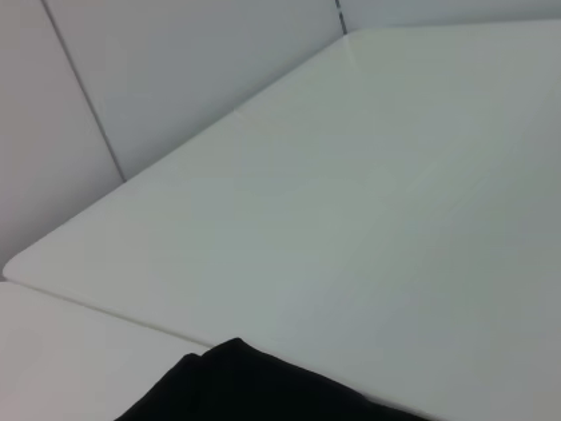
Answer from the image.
Question: Is it the case that pixel (476,239) lies farther from the camera than pixel (189,128)? True or false?
Answer: false

Question: Is pixel (333,412) further away from the camera than pixel (353,147)? True or false?
Answer: false

Question: Pixel (326,18) is how far from the camera? Report lengths in centimetres. Digits only.
Answer: 108.2

Question: Report the point-to-point distance between pixel (476,239) and pixel (498,141). Report lengths in centimetres. Digits only.
Answer: 15.8

Question: Roughly how far is pixel (326,18) from pixel (333,412) in the actual scene? Report lengths in centimetres. Digits only.
Answer: 72.6

Question: Which one's nearer, pixel (385,22) or pixel (498,141)?
Answer: pixel (498,141)

